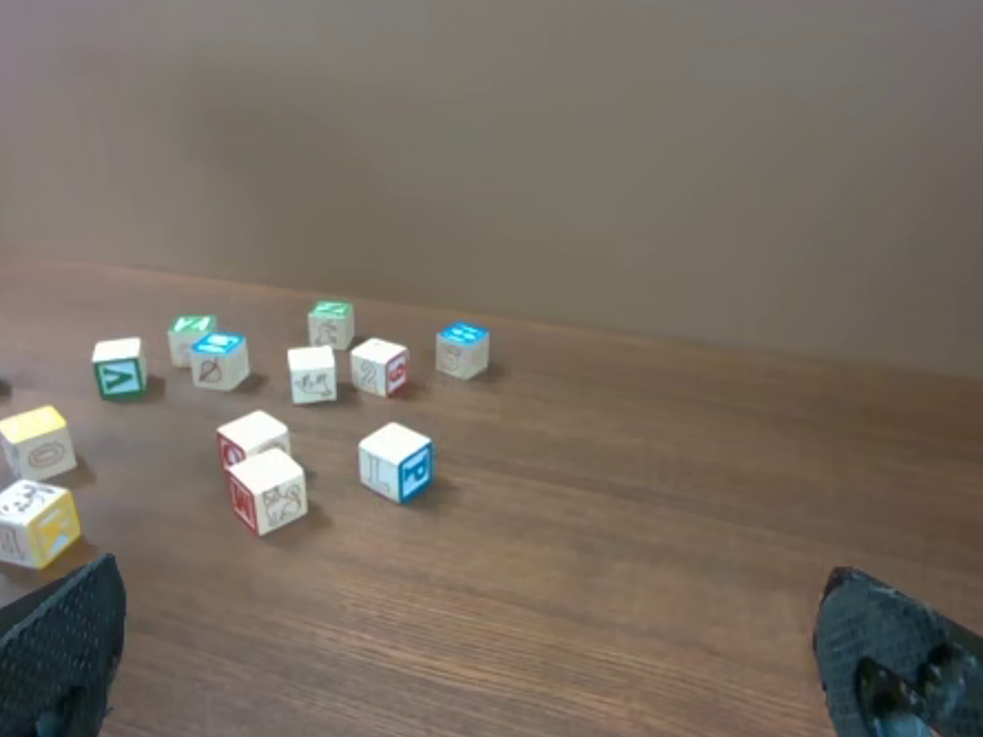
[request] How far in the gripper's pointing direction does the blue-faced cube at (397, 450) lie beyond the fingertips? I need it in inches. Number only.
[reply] 10.4
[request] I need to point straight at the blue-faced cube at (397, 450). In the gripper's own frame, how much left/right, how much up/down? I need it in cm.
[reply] left by 4.3; down by 15.1
